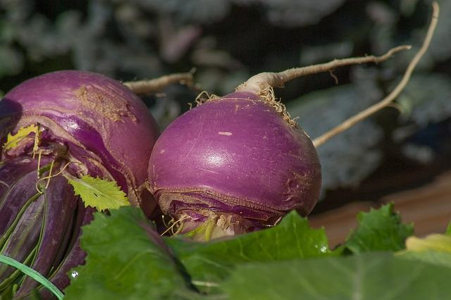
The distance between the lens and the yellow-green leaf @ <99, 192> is 45.1 centimetres.
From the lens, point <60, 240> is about 44.2 centimetres away.
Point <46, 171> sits 46.1 centimetres from the camera.
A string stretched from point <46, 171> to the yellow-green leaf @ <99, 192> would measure 3.0 centimetres.
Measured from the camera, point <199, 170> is 46.1 centimetres away.
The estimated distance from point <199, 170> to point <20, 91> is 10.9 centimetres.
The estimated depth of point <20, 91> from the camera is 49.8 centimetres.
